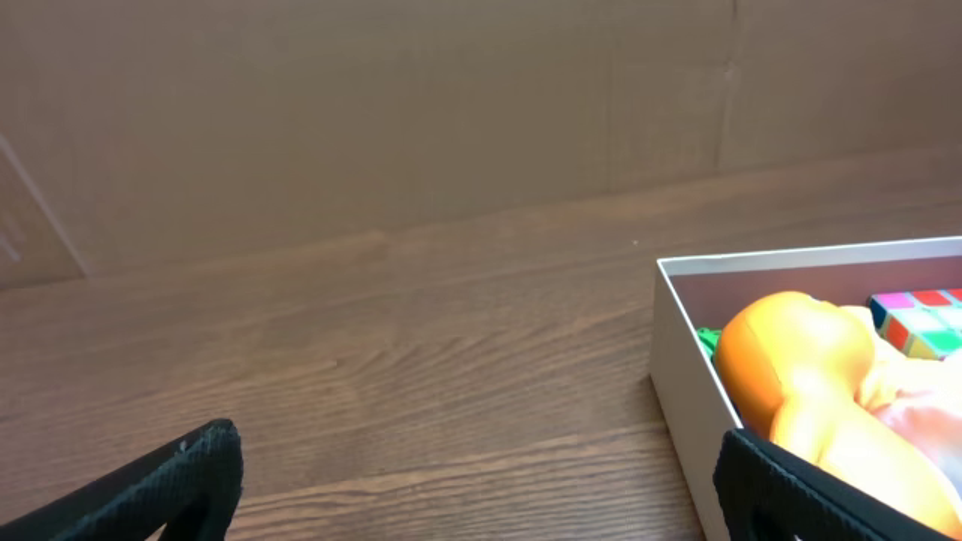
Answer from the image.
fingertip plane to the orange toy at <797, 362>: 0.110 meters.
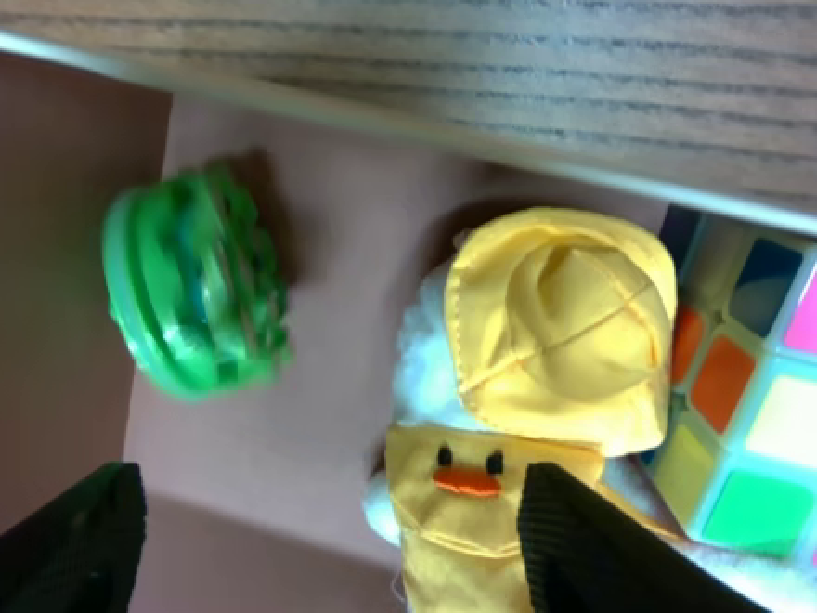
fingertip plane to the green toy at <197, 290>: 0.035 meters.
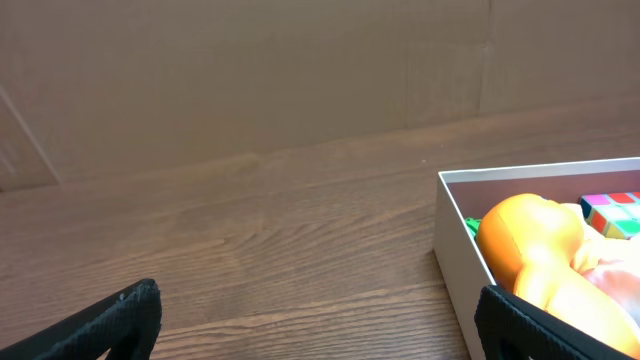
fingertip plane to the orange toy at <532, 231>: 0.115 meters.
